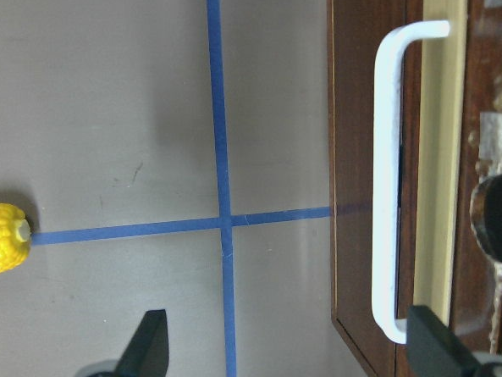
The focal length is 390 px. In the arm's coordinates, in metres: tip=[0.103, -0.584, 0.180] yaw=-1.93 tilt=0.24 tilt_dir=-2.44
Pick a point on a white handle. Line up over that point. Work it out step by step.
White handle: pixel (389, 57)
Going straight down, the gripper lands at: (223, 196)
Offset right in the image ≈ 0.060 m
Offset up in the image ≈ 0.104 m
Image right, in the arm's axes = (cos(yaw), sin(yaw)) = (cos(-1.93), sin(-1.93)) = (-0.352, -0.936)
Image up, in the arm's axes = (-sin(yaw), cos(yaw)) = (0.936, -0.352)
Move = offset right × image right + offset up × image up = 0.060 × (-0.352, -0.936) + 0.104 × (0.936, -0.352) = (0.076, -0.093) m
Goal = tip + move = (0.103, -0.584) + (0.076, -0.093) = (0.179, -0.677) m
Length of the move = √(0.076² + (-0.093)²) = 0.120 m
Lined up before moving (within 0.02 m)? 0.120 ≥ 0.02, so no
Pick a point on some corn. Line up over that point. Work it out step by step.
Corn: pixel (6, 235)
Going straight down, the gripper lands at: (223, 196)
Offset right in the image ≈ -0.156 m
Offset up in the image ≈ -0.005 m
Image right, in the arm's axes = (cos(yaw), sin(yaw)) = (cos(-1.93), sin(-1.93)) = (-0.352, -0.936)
Image up, in the arm's axes = (-sin(yaw), cos(yaw)) = (0.936, -0.352)
Move = offset right × image right + offset up × image up = -0.156 × (-0.352, -0.936) + (-0.005) × (0.936, -0.352) = (0.050, 0.148) m
Goal = tip + move = (0.103, -0.584) + (0.050, 0.148) = (0.153, -0.436) m
Length of the move = √(0.050² + 0.148²) = 0.156 m
Lined up before moving (within 0.02 m)? 0.156 ≥ 0.02, so no
